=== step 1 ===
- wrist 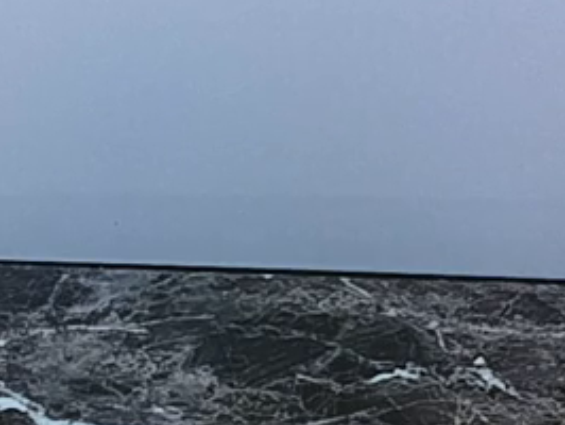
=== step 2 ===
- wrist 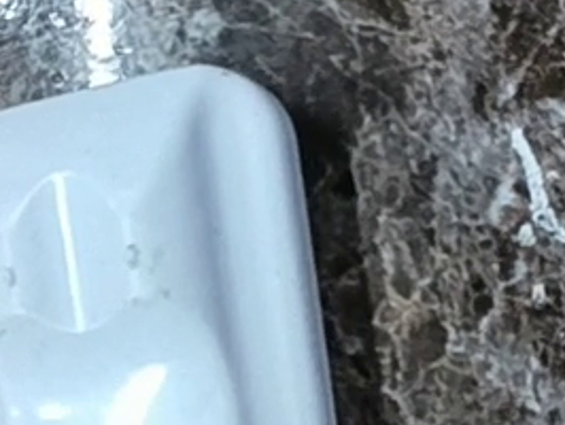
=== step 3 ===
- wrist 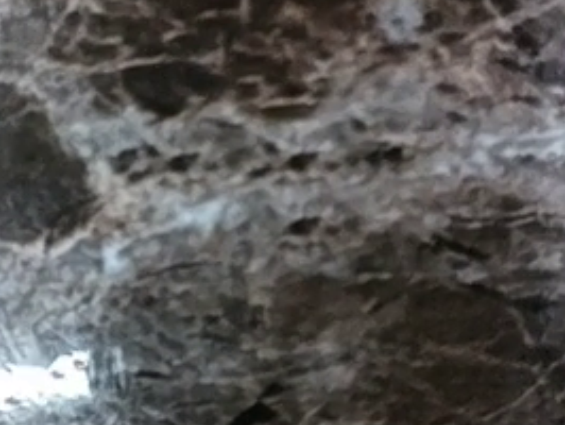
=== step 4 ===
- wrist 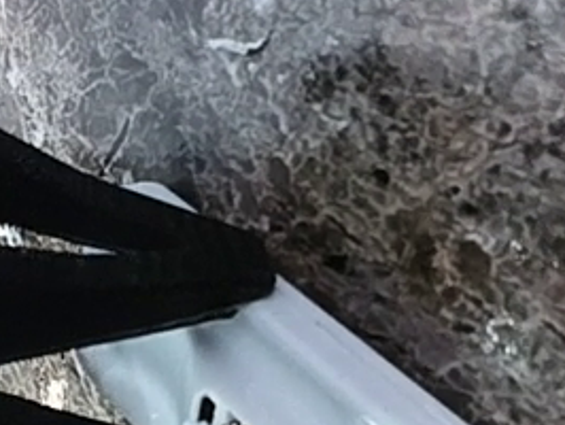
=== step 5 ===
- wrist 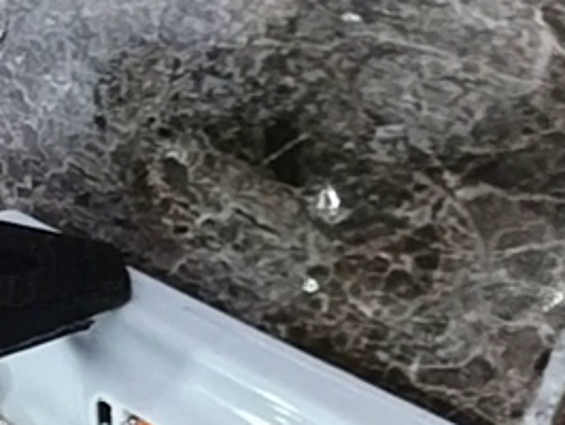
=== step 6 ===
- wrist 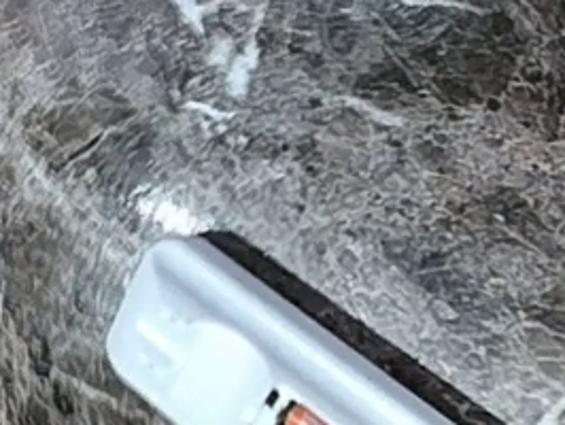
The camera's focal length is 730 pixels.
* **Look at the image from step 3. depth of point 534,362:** 0.075 m
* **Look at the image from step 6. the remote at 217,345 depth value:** 0.190 m
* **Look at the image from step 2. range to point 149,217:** 0.080 m
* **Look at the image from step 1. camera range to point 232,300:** 0.424 m
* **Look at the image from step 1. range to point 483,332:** 0.390 m
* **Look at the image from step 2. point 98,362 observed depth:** 0.080 m
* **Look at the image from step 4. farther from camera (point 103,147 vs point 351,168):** Point 103,147
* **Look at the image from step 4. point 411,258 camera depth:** 0.104 m
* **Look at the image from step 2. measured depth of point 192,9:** 0.098 m
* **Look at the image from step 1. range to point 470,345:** 0.381 m
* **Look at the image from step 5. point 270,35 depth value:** 0.103 m
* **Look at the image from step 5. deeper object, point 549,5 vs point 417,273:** Point 417,273
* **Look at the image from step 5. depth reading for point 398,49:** 0.092 m
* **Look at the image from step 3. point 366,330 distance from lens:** 0.074 m
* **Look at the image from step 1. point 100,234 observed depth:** 0.488 m
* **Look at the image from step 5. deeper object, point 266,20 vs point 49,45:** Point 49,45
